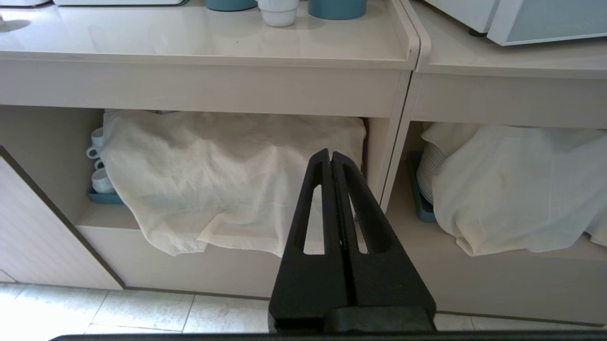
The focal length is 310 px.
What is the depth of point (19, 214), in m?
0.79
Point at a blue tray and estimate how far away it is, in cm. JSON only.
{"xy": [424, 207], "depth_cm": 83.0}
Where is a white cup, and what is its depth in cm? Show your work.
Position in the image: (93, 150)
Edges: (91, 158), (100, 127)
Span in pixels = √((100 - 91)² + (158 - 127)²) = 32 px
True span ≈ 9.6 cm
Distance from the camera = focal length × true span / span in pixels = 310 × 9.6 / 32 = 93.0 cm
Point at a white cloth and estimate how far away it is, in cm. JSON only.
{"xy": [205, 168], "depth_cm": 77.0}
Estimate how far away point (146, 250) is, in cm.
89.4
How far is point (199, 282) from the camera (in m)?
1.01
